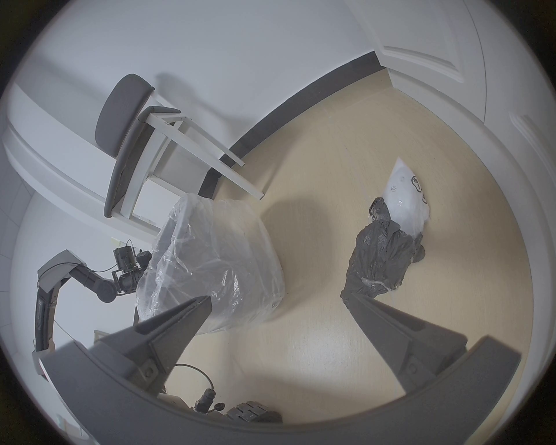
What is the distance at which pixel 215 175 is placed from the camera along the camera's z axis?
97.1 centimetres

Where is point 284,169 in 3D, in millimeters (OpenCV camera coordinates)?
(22, -188, 507)

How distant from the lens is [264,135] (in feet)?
2.391

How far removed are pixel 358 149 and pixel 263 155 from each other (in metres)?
0.457

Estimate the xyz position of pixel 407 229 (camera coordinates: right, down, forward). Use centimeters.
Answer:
(16.6, 0.8, 15.6)

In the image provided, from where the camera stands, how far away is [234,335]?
1.126 feet

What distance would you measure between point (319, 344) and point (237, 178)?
1.524ft

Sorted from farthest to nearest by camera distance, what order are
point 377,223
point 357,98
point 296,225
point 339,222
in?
1. point 357,98
2. point 296,225
3. point 339,222
4. point 377,223

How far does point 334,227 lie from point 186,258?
26.8 centimetres

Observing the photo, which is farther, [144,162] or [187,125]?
[187,125]

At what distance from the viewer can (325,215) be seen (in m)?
0.325

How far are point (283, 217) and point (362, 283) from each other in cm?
28.3

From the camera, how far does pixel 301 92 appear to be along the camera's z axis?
53.4cm

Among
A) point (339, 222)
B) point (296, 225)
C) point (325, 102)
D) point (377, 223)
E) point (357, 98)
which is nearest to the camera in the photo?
point (377, 223)

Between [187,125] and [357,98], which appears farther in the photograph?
[187,125]

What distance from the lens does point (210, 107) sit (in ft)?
1.927

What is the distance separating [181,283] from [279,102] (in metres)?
0.775

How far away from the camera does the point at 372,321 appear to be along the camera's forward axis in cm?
6.3

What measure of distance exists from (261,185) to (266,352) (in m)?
0.518

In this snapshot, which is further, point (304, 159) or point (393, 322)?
point (304, 159)

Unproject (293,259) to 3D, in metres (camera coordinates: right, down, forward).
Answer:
(0.034, 0.081, 0.337)

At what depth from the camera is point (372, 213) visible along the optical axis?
0.213 m

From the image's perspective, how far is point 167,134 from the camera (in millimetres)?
294
